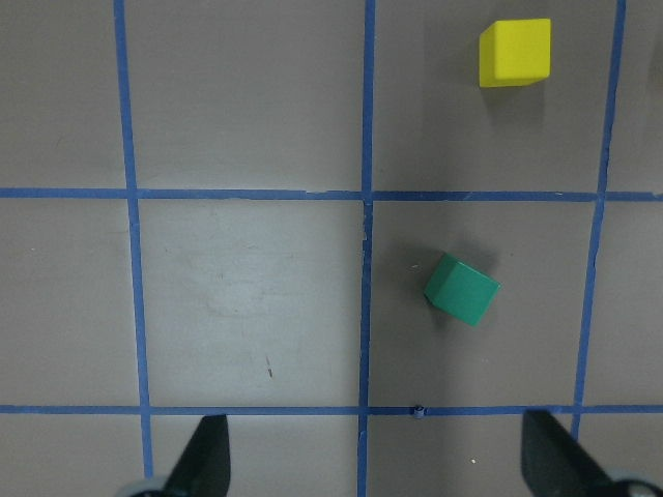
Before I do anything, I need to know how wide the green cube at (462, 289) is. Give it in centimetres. 6.6 cm wide.
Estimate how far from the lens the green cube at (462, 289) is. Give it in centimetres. It's about 45.5 cm away.
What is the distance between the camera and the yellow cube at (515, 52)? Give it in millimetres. Estimated at 421 mm.
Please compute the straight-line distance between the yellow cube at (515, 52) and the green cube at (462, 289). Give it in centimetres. Straight line: 21.7 cm.
